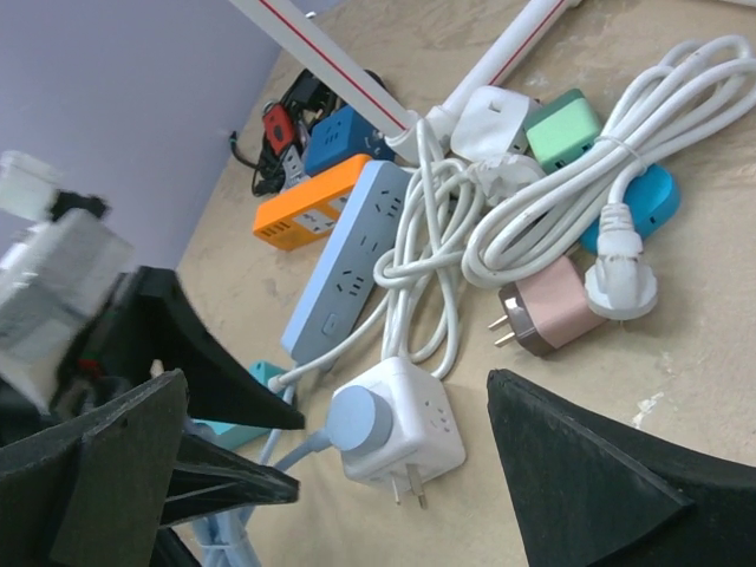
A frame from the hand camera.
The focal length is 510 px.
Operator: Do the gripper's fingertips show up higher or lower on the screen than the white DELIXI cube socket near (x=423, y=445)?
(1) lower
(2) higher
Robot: (2)
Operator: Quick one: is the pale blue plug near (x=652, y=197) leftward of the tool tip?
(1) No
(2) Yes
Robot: (1)
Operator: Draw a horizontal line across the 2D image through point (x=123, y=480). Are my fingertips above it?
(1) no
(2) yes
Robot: (2)
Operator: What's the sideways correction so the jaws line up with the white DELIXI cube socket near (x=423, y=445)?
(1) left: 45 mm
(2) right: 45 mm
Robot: (2)
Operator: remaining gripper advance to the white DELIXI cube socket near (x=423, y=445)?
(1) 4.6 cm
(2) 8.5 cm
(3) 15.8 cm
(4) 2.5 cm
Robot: (1)
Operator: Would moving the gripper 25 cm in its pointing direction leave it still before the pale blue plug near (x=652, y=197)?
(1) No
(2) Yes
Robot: (1)
